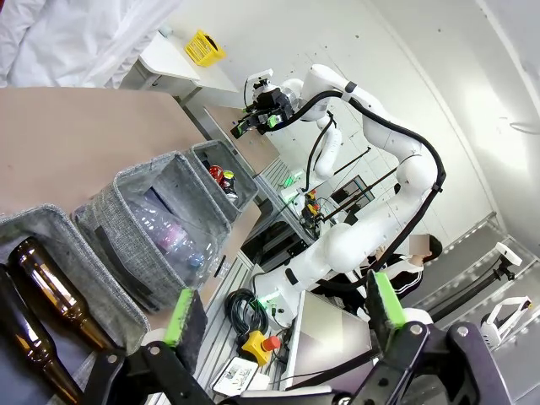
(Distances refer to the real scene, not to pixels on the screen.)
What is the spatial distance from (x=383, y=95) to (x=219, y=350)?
2.948 meters

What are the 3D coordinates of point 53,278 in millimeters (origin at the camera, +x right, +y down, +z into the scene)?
(-259, 85, 295)

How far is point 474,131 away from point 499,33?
4.310 feet

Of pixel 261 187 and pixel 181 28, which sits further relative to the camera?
pixel 181 28

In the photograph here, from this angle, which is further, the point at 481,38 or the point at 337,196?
the point at 337,196

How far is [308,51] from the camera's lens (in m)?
2.875

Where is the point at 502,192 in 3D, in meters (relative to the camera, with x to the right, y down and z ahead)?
(2.520, -0.156, 2.640)

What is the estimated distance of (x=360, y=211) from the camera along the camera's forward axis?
301.6cm

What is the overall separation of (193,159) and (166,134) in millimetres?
205

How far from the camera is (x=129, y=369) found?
0.088 metres

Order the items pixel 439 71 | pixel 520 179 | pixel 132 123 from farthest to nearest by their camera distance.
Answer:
pixel 439 71 > pixel 520 179 > pixel 132 123

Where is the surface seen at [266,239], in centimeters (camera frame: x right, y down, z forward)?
(-3.0, 24.9, 237.6)

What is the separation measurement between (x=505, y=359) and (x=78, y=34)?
3.153m

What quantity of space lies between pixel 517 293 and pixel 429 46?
8.207 feet

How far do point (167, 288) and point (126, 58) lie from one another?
0.702 meters

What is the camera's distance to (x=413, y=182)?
2.458 feet

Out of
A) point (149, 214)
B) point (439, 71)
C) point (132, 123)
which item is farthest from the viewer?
point (439, 71)

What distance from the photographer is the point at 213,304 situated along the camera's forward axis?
0.824 metres

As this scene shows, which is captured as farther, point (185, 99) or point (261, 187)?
point (185, 99)

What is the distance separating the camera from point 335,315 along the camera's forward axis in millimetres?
1224

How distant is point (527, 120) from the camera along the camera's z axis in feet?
5.566

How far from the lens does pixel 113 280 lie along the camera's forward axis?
34.9 cm

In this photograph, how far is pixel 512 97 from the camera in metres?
1.729
